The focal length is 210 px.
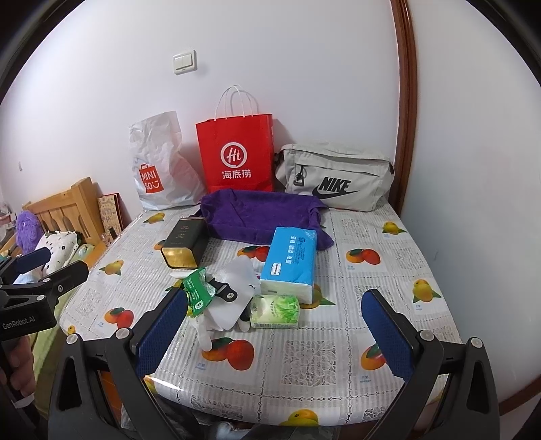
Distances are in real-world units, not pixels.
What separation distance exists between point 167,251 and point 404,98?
877 millimetres

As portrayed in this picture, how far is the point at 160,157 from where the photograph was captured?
1.761ft

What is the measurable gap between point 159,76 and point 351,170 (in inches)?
30.80

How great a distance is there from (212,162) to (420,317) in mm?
692

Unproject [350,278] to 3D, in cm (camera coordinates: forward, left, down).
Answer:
(39.5, -15.3, 9.7)

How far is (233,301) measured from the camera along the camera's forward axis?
29.7cm

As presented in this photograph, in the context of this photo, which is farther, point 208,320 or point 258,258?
point 258,258

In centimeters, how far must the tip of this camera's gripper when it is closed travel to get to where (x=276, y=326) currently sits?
20.7

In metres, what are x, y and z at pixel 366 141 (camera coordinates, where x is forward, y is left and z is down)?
(0.674, -0.340, -0.330)

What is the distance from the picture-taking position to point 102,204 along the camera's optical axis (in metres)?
0.80

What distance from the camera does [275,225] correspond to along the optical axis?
0.55 m

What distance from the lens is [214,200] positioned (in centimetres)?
64.1

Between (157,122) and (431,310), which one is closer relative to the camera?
(431,310)

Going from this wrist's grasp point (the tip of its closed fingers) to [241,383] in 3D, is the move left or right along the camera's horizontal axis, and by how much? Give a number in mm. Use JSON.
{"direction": "left", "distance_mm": 48}

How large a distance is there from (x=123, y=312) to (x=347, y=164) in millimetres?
687

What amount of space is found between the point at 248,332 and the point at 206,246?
0.25 meters

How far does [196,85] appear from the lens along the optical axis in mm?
576

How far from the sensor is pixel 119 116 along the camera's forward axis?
611 mm

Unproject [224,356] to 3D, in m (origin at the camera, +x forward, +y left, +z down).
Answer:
(0.269, 0.077, 0.193)

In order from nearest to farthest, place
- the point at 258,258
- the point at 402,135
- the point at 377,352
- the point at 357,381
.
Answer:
the point at 357,381
the point at 377,352
the point at 258,258
the point at 402,135

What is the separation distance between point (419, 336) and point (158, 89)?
924 millimetres

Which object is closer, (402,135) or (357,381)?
(357,381)

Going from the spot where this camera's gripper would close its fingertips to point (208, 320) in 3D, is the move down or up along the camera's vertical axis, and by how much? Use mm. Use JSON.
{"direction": "down", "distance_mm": 101}

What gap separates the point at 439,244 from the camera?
51.1 cm

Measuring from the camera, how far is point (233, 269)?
355mm

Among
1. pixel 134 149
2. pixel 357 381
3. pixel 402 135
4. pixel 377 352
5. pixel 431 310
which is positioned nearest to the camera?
pixel 357 381

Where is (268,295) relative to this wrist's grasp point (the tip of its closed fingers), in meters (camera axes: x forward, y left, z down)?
(0.209, 0.012, 0.073)
